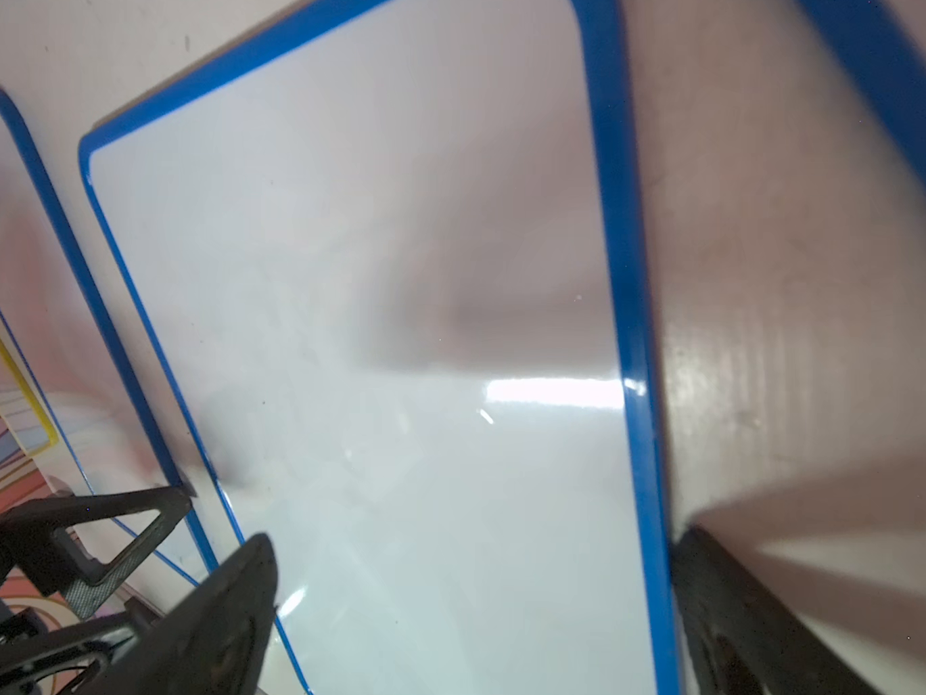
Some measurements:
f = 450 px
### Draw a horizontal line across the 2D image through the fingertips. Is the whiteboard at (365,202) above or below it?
above

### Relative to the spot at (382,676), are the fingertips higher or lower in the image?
higher

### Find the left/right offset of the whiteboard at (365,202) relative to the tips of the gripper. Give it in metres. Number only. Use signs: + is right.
-0.029

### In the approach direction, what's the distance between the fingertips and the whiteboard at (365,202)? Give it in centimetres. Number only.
4.7

